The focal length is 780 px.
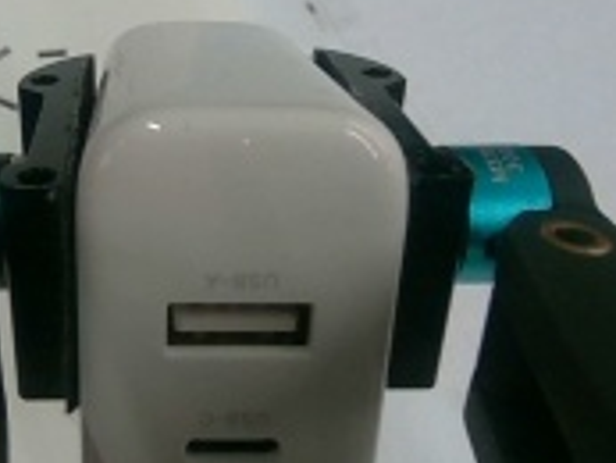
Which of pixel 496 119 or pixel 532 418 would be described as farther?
pixel 496 119

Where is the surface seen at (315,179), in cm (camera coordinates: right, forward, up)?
(0.0, 7.9, 0.5)

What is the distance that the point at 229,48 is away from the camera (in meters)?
0.099

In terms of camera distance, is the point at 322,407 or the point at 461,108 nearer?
the point at 322,407

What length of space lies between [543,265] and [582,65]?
9.30 inches

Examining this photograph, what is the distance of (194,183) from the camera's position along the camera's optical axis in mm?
76

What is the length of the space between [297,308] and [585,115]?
23.0cm

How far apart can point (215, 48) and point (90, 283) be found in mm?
36

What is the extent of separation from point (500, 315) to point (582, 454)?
0.066 ft

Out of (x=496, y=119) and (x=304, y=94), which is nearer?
(x=304, y=94)

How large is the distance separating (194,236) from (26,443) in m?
0.104

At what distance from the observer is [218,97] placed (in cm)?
7.8

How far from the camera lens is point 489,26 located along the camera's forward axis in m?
0.288

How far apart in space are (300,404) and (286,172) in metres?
0.026

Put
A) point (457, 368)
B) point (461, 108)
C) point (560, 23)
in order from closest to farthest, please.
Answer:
point (457, 368)
point (461, 108)
point (560, 23)

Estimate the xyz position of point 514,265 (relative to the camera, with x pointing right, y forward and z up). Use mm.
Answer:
(19, 82, -3)

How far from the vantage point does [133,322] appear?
0.264ft

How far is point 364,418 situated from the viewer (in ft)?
0.297

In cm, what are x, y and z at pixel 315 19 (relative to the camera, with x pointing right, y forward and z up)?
(0.2, 26.2, 7.1)

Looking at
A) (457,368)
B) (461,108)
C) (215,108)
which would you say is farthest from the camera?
(461,108)

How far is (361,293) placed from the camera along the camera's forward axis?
0.277 ft

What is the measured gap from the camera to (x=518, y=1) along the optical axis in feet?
0.974

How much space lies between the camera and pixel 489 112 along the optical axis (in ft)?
0.899
